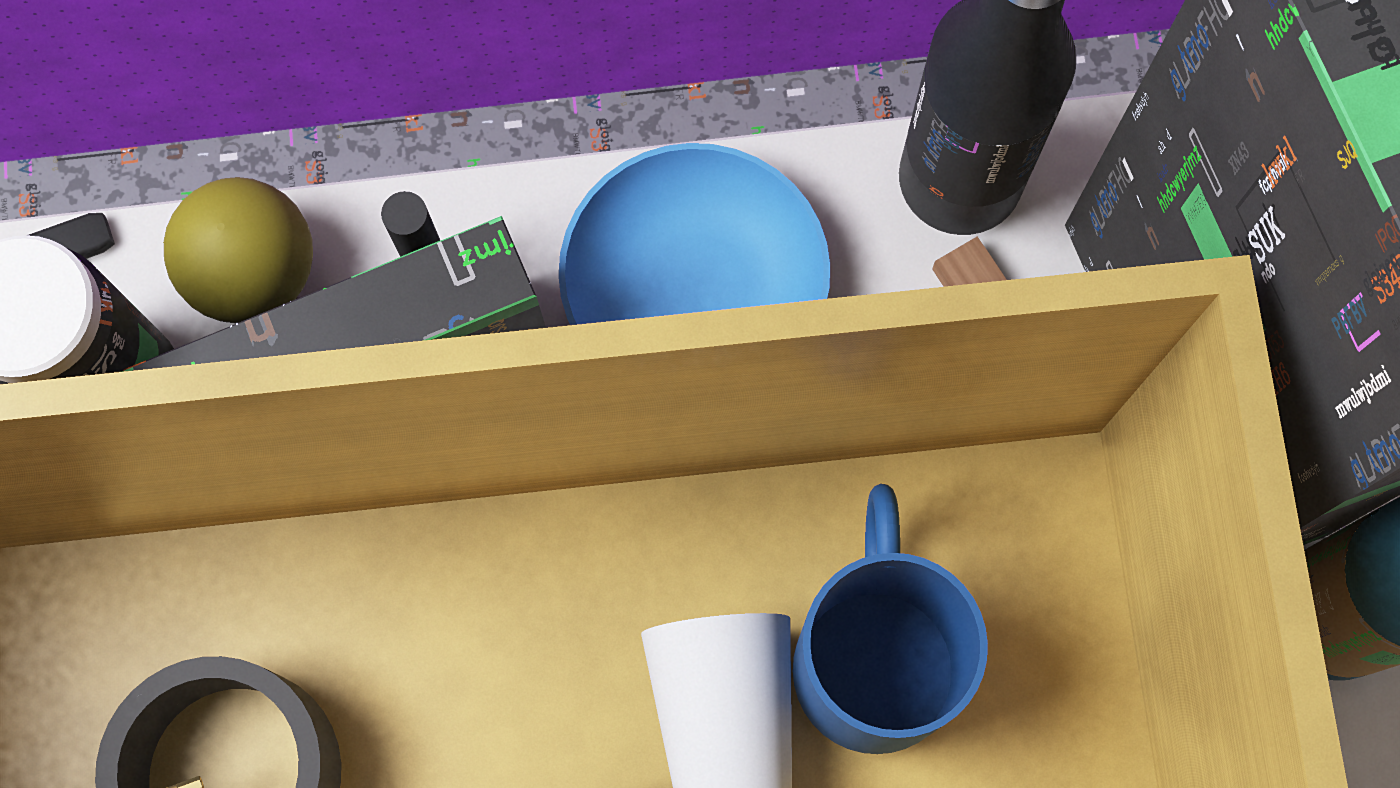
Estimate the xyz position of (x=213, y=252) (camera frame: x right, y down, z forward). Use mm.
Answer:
(-214, -62, 852)

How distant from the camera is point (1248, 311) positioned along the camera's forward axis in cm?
68.1

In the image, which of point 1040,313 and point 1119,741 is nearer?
point 1040,313

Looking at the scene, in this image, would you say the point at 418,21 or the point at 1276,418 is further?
the point at 418,21

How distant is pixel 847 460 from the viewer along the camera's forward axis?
890mm

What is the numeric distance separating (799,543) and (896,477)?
5.4cm

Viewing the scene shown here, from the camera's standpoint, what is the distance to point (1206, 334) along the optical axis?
704 mm

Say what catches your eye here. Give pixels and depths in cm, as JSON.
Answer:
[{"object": "mug", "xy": [888, 644], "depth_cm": 86.6}, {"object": "ball", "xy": [237, 249], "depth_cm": 85.2}]

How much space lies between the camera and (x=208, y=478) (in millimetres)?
792

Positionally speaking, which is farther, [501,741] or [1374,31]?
[501,741]

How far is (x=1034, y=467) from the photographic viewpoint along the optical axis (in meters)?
0.889

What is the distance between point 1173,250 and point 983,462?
150mm

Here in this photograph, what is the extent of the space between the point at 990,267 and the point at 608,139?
80.3 centimetres

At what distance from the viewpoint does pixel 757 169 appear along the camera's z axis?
902 mm

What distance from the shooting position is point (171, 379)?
2.222ft

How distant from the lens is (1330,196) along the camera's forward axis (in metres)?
0.627

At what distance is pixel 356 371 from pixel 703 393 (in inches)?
5.44

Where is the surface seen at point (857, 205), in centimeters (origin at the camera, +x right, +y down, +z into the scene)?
(7.5, -9.0, 92.4)
